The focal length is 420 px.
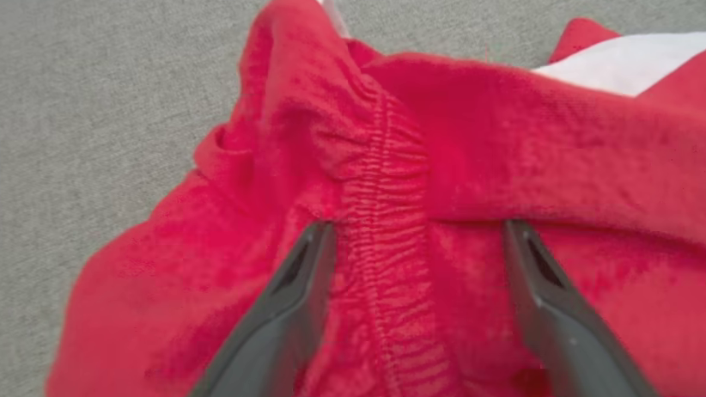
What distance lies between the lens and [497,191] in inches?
3.63

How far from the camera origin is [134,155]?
0.17m

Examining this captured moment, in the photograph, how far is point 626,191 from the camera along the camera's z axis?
0.267ft

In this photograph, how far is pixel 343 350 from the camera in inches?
3.79

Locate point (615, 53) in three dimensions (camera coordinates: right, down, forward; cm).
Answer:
(9.0, -5.1, 13.2)

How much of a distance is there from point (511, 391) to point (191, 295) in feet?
0.25

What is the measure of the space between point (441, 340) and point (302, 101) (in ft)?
0.21

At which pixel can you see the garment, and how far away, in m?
(611, 157), 0.082 m

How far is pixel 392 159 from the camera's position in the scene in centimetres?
10.3

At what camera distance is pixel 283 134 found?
0.346 feet

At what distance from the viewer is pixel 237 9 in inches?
7.75

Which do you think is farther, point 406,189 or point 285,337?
point 406,189

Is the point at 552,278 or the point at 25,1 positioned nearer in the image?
the point at 552,278

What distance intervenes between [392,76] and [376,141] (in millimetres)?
17

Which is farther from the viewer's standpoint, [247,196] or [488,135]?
[247,196]

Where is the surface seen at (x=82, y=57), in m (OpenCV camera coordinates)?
(-0.111, -0.059, 0.193)

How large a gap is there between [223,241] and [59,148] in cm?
9.9

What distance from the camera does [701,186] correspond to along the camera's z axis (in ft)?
0.25
